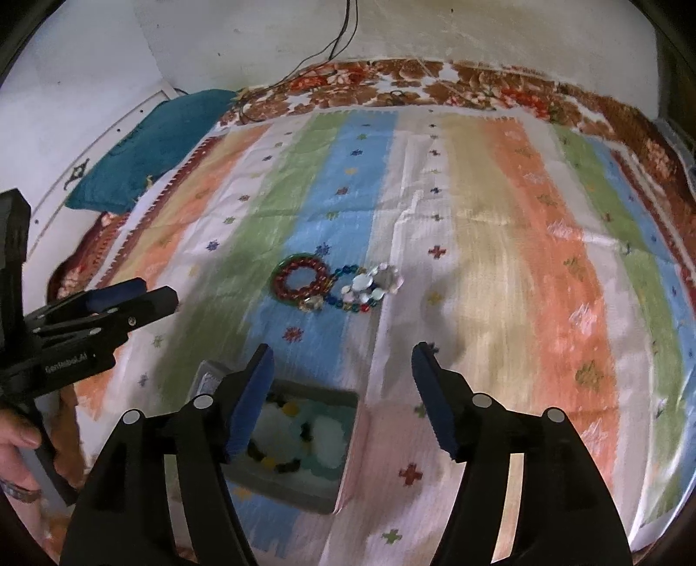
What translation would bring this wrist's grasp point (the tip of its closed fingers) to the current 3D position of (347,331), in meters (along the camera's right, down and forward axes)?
(-0.001, 0.010, 0.140)

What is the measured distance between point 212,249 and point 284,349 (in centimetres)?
21.9

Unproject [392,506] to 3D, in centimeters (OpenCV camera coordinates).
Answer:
(3.6, 18.0, 16.0)

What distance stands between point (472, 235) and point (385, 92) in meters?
0.579

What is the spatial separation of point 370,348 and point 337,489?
139mm

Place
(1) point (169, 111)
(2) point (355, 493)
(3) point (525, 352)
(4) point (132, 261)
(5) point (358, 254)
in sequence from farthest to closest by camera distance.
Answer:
(1) point (169, 111)
(4) point (132, 261)
(5) point (358, 254)
(3) point (525, 352)
(2) point (355, 493)

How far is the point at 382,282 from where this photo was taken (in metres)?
0.289

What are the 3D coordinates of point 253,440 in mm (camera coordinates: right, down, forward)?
(-90, 150, 216)

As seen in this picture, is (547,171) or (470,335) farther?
(547,171)

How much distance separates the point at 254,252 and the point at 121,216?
0.569 m

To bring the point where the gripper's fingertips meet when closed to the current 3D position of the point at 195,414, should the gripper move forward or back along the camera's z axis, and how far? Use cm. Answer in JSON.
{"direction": "back", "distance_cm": 6.4}

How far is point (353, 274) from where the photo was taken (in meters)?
0.306

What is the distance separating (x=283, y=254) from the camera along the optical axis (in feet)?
1.146

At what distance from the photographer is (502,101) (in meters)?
0.502

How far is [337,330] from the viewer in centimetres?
27.3

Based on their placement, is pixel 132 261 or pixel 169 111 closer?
pixel 132 261

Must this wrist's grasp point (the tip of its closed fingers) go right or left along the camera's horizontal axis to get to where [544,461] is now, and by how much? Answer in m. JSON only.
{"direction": "right", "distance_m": 0.050}

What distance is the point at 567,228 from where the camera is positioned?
0.924ft

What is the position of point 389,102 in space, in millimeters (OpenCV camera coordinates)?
(112, -483, 583)

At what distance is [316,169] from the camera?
447mm

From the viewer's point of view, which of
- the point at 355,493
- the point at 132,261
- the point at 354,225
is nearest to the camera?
the point at 355,493

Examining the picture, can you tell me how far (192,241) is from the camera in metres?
0.403

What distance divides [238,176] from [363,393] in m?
0.478

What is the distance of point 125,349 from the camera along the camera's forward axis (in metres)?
0.296

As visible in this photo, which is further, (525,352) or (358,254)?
(358,254)

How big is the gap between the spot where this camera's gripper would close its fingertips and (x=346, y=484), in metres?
0.098

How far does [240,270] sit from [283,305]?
9.4 centimetres
